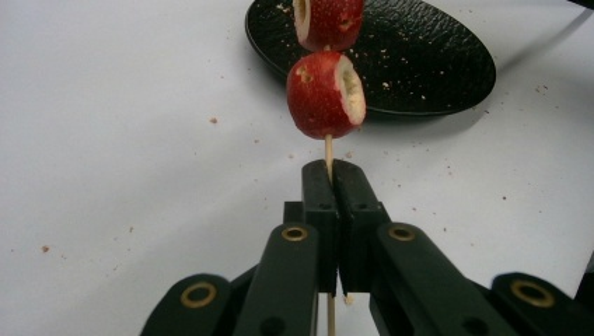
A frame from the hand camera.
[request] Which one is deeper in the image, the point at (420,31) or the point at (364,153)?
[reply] The point at (420,31)
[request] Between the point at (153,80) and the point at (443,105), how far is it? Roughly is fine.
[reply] 203 mm
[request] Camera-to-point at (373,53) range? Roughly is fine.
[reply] 259 mm
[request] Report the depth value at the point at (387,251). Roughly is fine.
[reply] 64 mm
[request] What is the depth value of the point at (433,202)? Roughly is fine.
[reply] 177 mm
